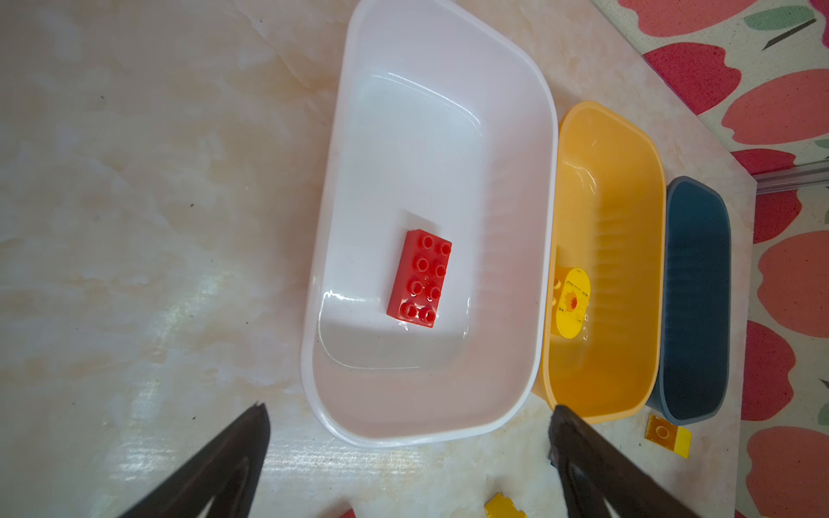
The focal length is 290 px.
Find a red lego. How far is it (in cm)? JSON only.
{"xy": [424, 257], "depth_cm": 21.7}
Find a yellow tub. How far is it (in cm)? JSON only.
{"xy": [597, 373], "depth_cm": 30.3}
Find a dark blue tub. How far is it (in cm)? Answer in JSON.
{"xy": [692, 378], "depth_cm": 37.0}
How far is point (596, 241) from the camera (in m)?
0.335
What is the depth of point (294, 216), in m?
0.197
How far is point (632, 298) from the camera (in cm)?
30.0
